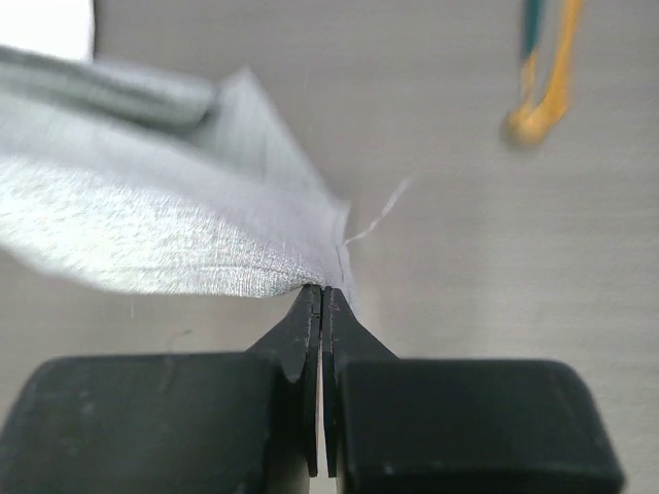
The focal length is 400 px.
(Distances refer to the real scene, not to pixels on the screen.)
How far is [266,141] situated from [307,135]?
0.04 m

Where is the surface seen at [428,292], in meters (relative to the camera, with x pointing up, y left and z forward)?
(-0.044, -0.093, 0.382)

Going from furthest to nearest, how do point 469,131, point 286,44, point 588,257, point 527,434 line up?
1. point 286,44
2. point 469,131
3. point 588,257
4. point 527,434

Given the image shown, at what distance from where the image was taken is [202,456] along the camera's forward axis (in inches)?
1.17

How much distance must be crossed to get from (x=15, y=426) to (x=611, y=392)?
0.43 meters

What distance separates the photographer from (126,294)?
1.390 feet

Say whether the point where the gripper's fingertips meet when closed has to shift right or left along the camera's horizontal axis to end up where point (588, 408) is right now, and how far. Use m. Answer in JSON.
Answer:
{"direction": "right", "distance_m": 0.024}

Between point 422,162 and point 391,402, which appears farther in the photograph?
point 422,162

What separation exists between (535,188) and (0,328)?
0.58m

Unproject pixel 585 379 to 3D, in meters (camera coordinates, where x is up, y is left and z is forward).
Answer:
(-0.117, -0.223, 0.351)

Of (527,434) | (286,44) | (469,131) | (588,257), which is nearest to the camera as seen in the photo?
(527,434)

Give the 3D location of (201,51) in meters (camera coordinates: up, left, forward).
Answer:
(0.226, 0.151, 0.465)

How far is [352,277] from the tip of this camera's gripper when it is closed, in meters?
0.24

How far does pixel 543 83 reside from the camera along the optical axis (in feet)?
1.32

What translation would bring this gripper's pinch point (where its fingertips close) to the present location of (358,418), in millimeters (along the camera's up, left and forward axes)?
(3, -5, -114)

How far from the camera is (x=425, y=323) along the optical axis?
378 millimetres

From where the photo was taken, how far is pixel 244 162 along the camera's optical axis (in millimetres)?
416

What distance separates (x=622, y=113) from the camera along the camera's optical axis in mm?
388

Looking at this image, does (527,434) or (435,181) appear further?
(435,181)

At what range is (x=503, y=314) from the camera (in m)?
0.37

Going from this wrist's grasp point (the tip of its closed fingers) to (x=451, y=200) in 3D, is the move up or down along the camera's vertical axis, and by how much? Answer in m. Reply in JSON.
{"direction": "up", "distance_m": 0.063}

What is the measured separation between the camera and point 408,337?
378mm

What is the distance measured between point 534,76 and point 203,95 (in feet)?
1.14

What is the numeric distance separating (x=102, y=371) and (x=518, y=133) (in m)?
0.43

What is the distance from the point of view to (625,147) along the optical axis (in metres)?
0.38

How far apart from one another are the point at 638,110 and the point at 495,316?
0.806ft

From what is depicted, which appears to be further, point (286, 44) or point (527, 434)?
point (286, 44)
